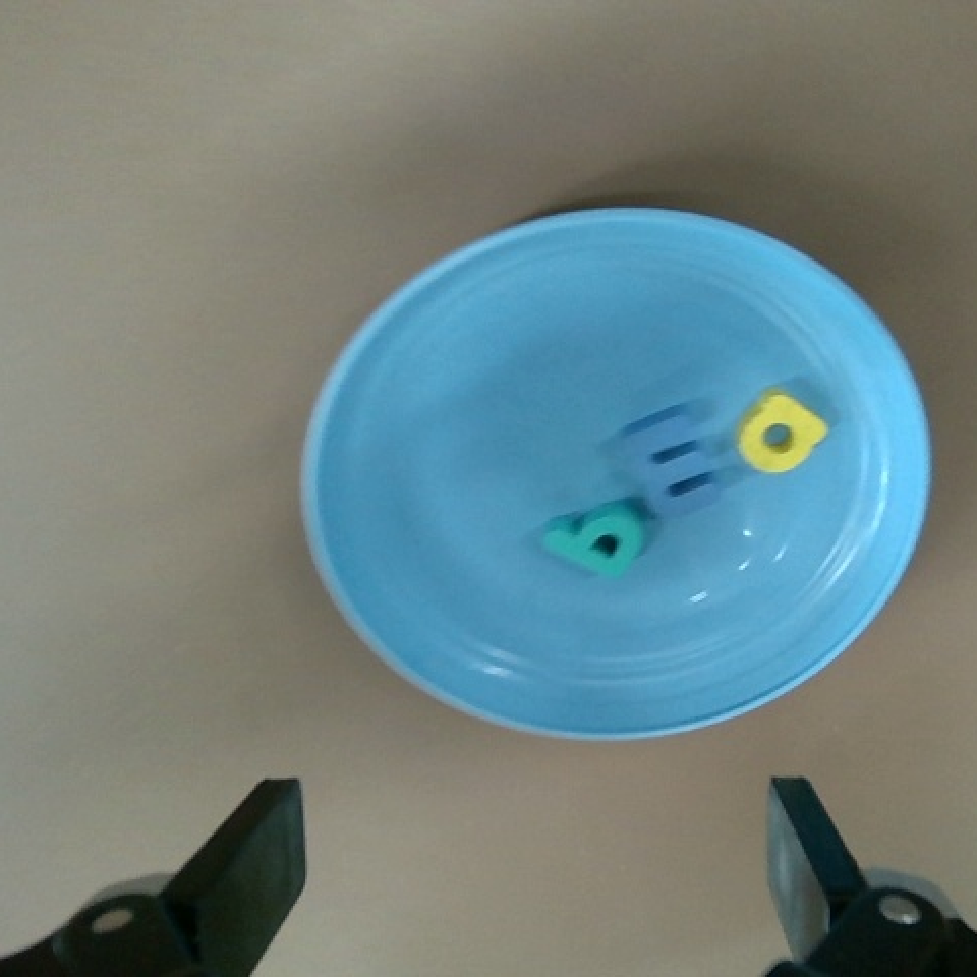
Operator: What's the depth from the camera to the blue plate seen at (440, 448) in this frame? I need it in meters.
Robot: Roughly 0.258 m.
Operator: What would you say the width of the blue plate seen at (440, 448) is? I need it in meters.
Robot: Roughly 0.193 m.
